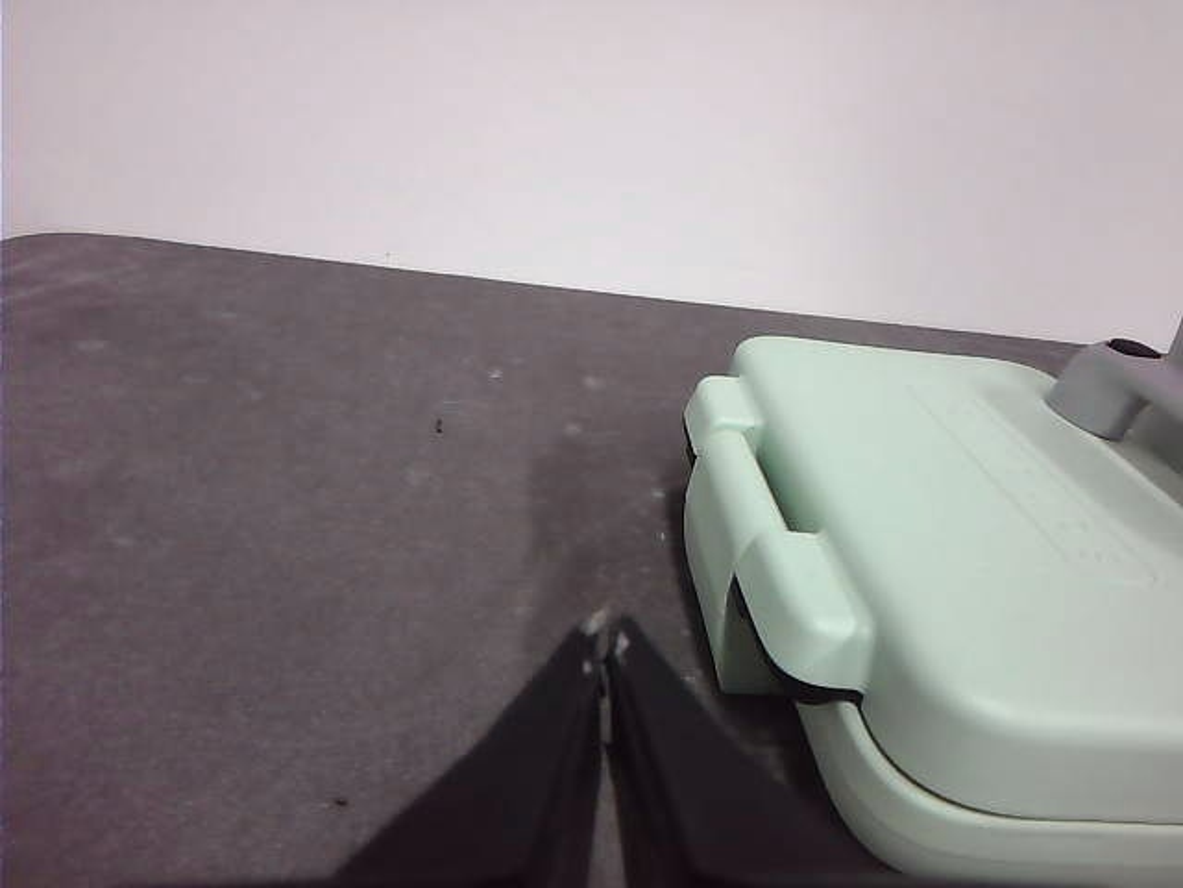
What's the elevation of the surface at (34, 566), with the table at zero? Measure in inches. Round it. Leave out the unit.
0
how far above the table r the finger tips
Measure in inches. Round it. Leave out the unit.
5
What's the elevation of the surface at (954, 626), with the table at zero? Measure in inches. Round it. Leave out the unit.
3
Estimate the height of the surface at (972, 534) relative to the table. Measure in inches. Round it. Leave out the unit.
3
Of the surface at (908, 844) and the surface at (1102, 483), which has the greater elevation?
surface at (1102, 483)
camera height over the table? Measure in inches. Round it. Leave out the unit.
9
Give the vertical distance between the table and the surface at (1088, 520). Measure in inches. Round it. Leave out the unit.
3
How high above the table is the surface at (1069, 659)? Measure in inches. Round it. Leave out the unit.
3
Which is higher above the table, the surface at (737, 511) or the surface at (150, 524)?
surface at (737, 511)
